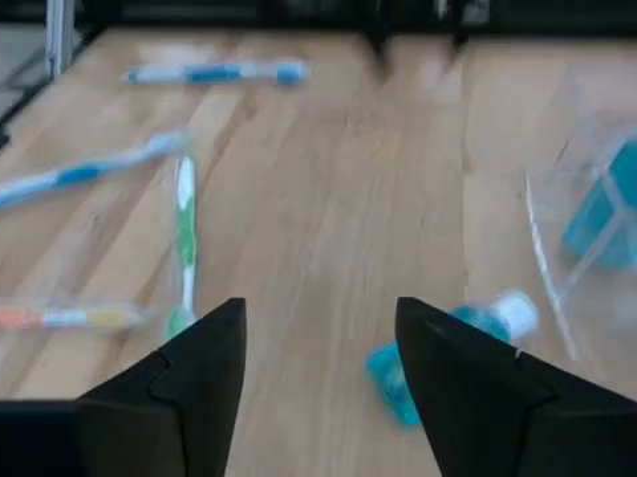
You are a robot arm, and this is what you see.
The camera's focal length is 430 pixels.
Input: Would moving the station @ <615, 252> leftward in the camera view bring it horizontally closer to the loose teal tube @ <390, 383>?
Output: yes
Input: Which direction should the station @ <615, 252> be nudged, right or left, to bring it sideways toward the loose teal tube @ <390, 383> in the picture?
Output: left
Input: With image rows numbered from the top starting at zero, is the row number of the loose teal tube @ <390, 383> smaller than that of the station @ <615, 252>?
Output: no
